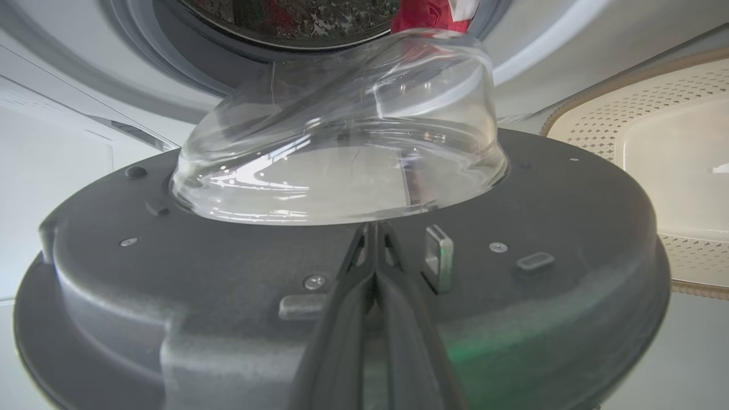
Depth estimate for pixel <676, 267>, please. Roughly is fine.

roughly 32 centimeters

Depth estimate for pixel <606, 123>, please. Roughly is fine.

roughly 32 centimeters

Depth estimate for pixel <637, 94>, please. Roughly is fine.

roughly 28 centimeters

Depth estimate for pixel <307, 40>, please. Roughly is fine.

roughly 38 centimeters

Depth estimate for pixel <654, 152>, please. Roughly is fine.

roughly 33 centimeters

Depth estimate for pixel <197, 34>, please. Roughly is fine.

roughly 31 centimeters

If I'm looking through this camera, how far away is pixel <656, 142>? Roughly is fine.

roughly 32 centimeters

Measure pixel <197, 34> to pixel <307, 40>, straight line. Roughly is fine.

roughly 14 centimeters

